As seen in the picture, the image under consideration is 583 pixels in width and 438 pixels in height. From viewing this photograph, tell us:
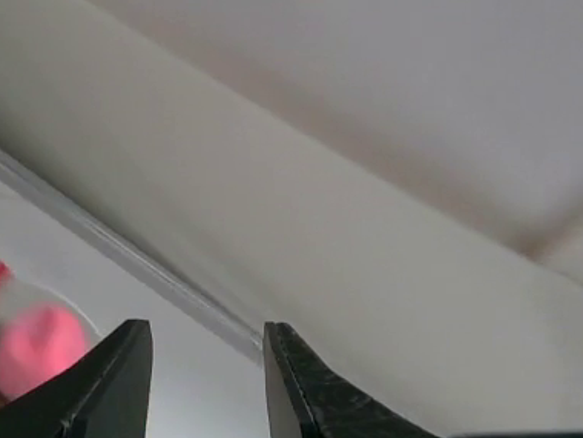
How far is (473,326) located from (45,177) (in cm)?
43.4

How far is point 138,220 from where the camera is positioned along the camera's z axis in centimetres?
57.7

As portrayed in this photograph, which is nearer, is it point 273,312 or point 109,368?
point 109,368

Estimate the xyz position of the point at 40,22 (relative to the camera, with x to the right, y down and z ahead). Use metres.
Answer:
(-0.202, -0.158, 0.477)

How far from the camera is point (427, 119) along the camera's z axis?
47.1 centimetres

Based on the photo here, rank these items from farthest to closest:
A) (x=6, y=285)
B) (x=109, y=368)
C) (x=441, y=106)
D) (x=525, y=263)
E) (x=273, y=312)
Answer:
(x=273, y=312), (x=525, y=263), (x=441, y=106), (x=6, y=285), (x=109, y=368)

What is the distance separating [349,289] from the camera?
0.57 meters

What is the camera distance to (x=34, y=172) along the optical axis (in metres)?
0.57

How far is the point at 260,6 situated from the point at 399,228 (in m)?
0.21

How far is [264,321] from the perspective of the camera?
0.63 metres

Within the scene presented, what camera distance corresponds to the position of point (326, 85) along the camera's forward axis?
470 millimetres

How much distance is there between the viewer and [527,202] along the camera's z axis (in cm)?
49.4

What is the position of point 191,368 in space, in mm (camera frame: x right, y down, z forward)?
(-92, 136, 535)

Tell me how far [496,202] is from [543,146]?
5.7 centimetres

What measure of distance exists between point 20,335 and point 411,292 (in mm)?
373

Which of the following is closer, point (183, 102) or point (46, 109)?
point (183, 102)

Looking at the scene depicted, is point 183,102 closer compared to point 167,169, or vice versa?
point 183,102

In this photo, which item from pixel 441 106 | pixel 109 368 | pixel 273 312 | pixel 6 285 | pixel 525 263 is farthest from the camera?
pixel 273 312

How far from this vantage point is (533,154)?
1.543ft

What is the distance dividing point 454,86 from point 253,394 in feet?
1.07

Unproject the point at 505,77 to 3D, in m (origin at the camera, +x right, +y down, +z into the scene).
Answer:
(0.147, -0.097, 0.441)

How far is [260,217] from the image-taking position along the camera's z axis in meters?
0.54

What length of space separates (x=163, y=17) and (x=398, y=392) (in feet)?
1.48
